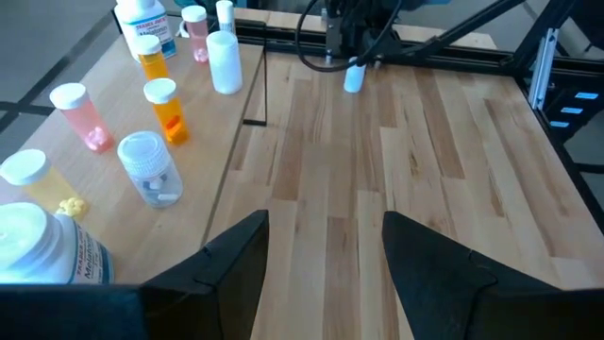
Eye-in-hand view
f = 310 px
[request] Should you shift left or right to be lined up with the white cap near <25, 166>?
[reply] left
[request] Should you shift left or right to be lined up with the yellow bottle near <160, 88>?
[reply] left
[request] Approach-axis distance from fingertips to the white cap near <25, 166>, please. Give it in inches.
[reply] The white cap near <25, 166> is 3.9 in ahead.
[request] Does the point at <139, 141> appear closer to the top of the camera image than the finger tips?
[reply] Yes.
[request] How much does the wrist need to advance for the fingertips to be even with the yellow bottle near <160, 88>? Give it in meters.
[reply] Close to 0.182 m.
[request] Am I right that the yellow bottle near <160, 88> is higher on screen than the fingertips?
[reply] Yes.
